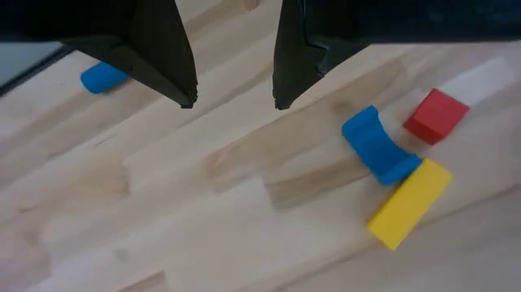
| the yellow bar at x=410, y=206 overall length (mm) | 75 |
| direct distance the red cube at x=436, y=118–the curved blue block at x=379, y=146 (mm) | 46 |
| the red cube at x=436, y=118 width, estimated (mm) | 39 |
